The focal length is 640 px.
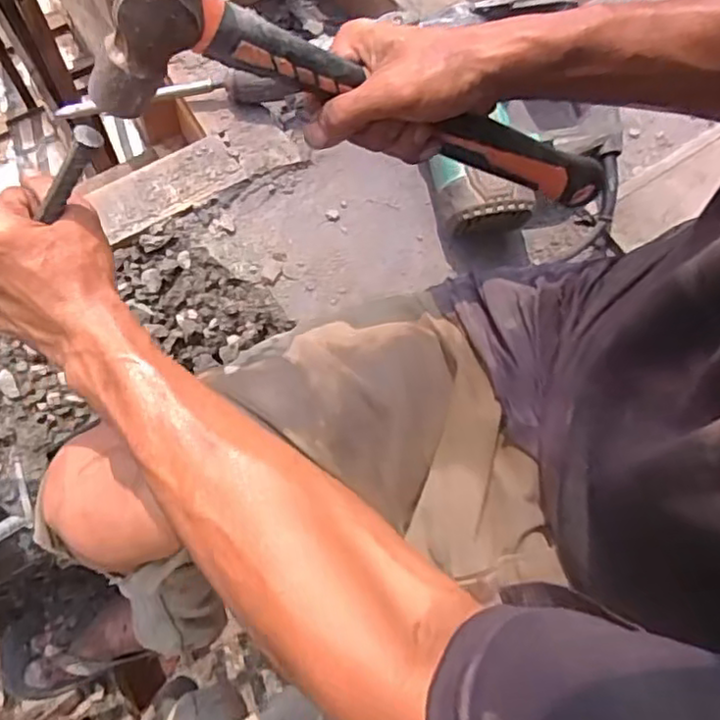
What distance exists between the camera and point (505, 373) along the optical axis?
446 mm

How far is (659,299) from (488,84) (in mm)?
152

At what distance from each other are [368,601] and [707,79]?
0.35 m

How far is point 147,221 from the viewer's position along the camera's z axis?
0.59 metres

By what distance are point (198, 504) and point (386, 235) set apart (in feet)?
1.28

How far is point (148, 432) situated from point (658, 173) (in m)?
0.57

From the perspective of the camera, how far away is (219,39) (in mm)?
315

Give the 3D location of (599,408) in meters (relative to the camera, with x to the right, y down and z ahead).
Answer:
(0.125, 0.022, 0.390)

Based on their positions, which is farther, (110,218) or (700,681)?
(110,218)

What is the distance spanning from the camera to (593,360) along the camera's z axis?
0.39 meters

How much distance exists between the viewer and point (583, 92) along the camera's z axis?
1.337 ft

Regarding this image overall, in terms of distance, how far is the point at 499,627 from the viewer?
254mm

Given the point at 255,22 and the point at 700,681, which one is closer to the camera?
the point at 700,681

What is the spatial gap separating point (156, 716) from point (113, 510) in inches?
21.40

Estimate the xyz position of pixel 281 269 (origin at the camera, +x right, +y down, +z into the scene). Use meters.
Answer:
(-0.077, -0.088, 0.610)

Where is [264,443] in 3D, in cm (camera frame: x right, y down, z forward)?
(-5.0, 4.0, 33.3)

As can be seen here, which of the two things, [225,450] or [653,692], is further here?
[225,450]

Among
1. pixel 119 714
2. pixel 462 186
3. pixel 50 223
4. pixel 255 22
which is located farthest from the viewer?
pixel 119 714

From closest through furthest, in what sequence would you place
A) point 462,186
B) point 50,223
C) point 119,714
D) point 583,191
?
point 50,223, point 583,191, point 462,186, point 119,714

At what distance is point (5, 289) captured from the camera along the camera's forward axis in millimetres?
352

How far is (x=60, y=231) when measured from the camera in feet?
1.17

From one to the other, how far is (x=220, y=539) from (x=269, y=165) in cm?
42.4

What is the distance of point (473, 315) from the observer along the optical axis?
47.7 centimetres
